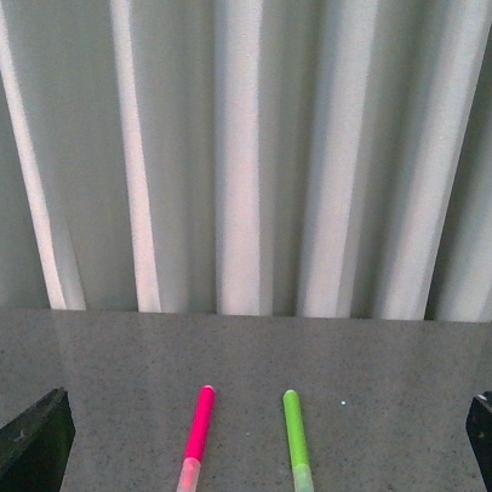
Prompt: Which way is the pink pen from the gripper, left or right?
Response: left

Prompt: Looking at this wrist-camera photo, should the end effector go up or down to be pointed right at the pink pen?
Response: down

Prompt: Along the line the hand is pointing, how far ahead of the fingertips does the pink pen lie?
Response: 23.1 centimetres

